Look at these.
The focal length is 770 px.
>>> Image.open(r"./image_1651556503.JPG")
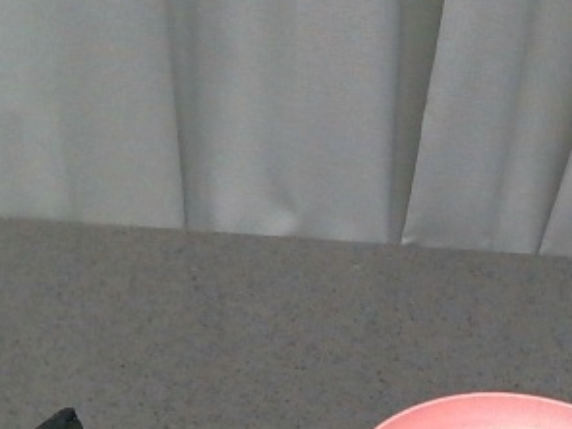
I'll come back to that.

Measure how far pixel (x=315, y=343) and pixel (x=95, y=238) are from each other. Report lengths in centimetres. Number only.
24.8
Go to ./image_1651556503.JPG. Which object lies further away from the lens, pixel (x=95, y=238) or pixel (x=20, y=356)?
pixel (x=95, y=238)
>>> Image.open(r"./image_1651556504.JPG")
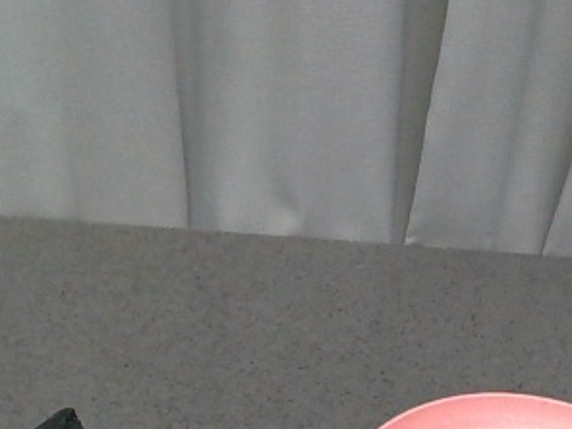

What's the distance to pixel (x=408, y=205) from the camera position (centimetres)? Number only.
70.1
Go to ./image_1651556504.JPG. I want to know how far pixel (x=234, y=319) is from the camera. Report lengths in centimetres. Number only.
60.2
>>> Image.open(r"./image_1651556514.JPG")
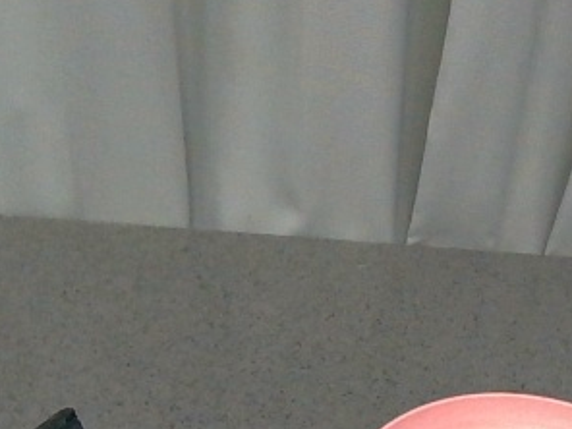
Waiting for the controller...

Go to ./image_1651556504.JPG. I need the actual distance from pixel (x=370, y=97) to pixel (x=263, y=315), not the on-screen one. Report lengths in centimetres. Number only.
20.1
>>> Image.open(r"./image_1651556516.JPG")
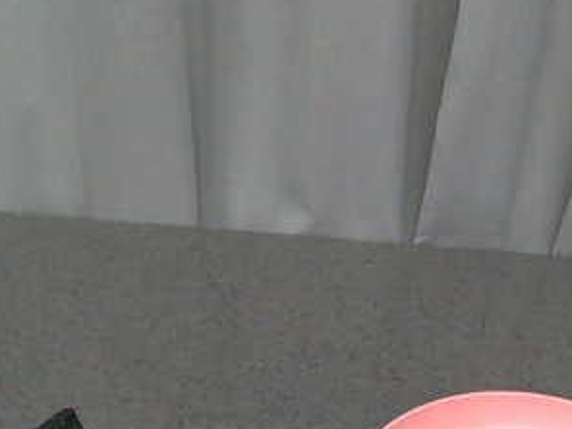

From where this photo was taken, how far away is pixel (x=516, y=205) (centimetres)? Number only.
68.9
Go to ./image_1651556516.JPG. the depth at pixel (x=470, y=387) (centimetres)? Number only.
53.2
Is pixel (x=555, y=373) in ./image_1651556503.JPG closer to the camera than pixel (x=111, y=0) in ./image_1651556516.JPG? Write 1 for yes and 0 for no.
1
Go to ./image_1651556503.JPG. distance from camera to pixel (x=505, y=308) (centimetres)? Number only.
62.6
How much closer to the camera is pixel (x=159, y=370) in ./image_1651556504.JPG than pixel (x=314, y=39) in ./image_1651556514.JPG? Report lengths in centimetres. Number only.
8.6
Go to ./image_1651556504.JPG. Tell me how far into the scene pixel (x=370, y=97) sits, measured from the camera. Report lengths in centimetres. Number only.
64.8
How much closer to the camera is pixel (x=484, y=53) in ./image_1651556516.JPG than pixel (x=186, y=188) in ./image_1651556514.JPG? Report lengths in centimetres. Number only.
10.0
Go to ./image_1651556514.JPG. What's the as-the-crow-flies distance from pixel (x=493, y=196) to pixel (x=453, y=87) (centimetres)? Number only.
11.6
